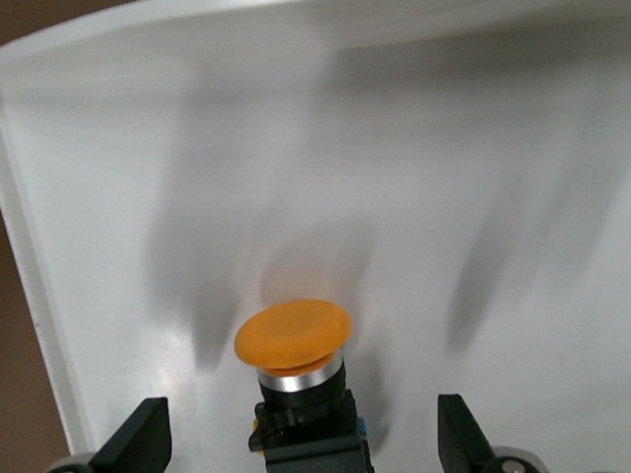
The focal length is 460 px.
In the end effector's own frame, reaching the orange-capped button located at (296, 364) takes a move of 0cm to the left, 3cm up and 3cm back.
